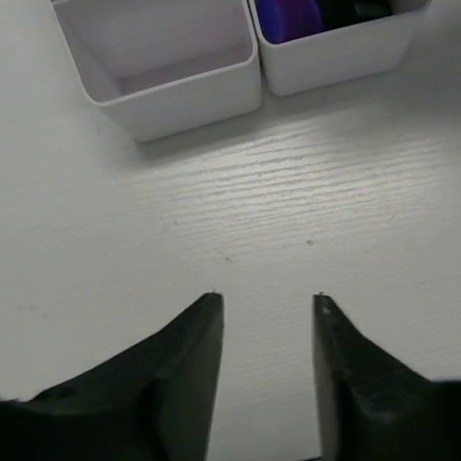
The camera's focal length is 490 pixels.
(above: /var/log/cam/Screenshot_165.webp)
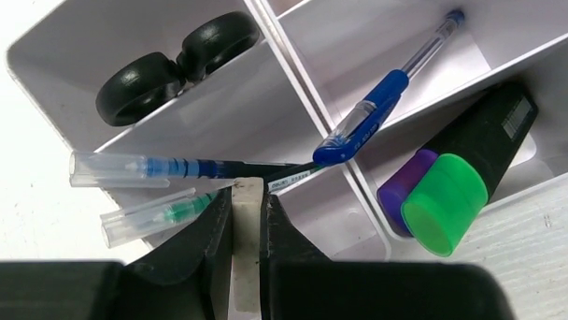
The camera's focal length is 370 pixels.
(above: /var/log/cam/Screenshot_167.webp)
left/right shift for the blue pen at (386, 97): 2.2 in to the right
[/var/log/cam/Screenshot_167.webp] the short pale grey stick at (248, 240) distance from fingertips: 0.9 in
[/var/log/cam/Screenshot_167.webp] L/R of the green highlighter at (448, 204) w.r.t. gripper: Right
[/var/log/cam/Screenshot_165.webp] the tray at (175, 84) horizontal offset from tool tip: 2.1 in to the left
